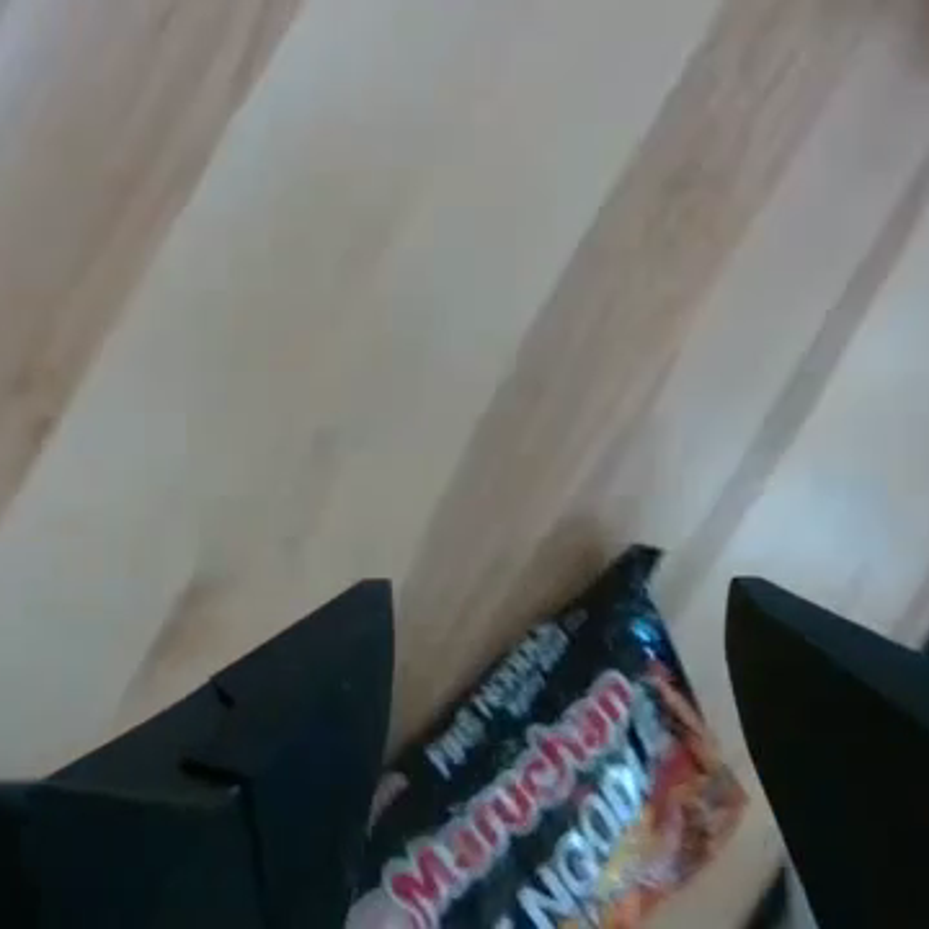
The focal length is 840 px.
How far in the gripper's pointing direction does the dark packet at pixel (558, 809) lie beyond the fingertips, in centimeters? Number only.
7.9
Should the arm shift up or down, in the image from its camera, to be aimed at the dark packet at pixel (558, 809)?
down
